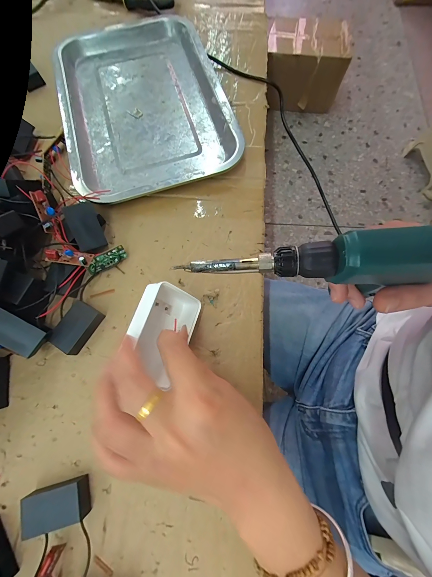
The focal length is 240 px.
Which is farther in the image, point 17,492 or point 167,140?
point 167,140

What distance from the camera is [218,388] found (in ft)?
0.493

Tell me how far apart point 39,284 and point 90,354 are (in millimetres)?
93

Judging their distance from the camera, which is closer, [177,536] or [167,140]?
[177,536]

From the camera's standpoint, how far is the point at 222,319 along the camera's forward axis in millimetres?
251

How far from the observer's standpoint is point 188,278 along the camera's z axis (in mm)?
263

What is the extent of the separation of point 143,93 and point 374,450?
0.539 meters

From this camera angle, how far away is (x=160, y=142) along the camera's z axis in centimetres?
31.4

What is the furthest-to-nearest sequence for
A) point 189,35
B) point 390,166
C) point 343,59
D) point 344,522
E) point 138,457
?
point 390,166 → point 343,59 → point 189,35 → point 344,522 → point 138,457

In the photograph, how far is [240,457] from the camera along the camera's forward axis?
0.136 metres

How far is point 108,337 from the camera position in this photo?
24.6cm

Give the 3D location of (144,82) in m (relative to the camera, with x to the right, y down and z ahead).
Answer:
(-0.105, -0.301, 0.348)

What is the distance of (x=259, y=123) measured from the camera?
1.058ft

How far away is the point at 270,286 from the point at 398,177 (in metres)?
1.371

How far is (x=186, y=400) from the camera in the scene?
13.4 centimetres

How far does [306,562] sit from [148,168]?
1.241 feet

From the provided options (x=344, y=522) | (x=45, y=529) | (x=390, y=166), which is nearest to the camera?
(x=45, y=529)

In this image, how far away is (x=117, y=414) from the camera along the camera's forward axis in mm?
134

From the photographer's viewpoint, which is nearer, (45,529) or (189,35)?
(45,529)

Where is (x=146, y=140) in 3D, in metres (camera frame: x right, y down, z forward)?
(-0.092, -0.197, 0.316)

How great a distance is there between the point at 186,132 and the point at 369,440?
435mm

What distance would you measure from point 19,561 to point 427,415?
0.348 m

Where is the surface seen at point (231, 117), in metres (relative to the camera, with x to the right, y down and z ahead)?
(0.020, -0.216, 0.300)
